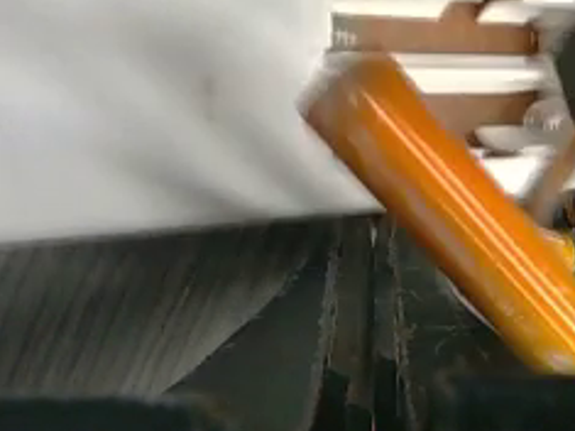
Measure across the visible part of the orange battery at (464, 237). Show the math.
Actual size ≈ 1.1 cm
Endpoints: (436, 263), (509, 198)
Size in pixels = √((509 - 436)² + (263 - 198)²) = 98 px
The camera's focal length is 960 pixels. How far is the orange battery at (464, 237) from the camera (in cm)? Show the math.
Distance from the camera = focal length · actual size / size in pixels = 960 · 1.1 / 98 = 10.8 cm
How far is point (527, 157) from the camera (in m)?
0.145
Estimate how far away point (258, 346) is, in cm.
9.0
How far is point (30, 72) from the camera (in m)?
0.098
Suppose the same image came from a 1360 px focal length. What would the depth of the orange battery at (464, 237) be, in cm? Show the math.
Distance from the camera = focal length · actual size / size in pixels = 1360 · 1.1 / 98 = 15.3 cm
